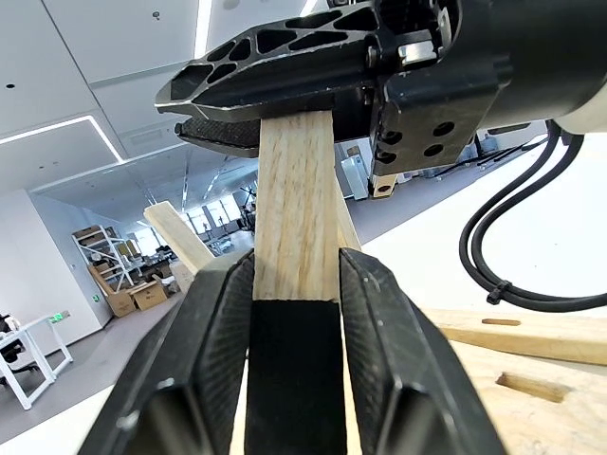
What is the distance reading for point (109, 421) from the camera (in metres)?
0.054

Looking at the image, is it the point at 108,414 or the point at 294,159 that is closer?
the point at 108,414

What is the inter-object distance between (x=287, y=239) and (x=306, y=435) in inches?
2.20

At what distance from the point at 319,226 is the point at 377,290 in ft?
0.120

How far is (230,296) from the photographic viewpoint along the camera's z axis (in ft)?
0.229

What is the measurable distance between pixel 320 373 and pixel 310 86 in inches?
3.53

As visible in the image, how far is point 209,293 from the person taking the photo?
0.068 m

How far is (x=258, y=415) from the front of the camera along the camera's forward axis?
0.079 meters

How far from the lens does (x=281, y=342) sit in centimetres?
8.5

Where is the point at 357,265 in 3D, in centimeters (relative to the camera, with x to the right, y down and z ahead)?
(1.4, 0.6, 7.6)

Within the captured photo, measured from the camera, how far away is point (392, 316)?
6.1 centimetres

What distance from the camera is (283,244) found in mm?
95

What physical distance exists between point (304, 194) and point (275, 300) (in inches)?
1.48

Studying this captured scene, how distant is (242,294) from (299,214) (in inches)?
1.34

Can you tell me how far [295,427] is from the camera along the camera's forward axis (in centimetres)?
7.7

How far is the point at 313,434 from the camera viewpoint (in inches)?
2.99

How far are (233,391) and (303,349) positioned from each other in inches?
0.86

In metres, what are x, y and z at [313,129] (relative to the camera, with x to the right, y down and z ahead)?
(0.004, -0.043, 0.110)

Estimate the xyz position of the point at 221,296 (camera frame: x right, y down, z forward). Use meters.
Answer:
(-0.019, 0.012, 0.066)

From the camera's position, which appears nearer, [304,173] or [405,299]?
[405,299]

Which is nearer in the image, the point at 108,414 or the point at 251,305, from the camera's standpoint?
the point at 108,414
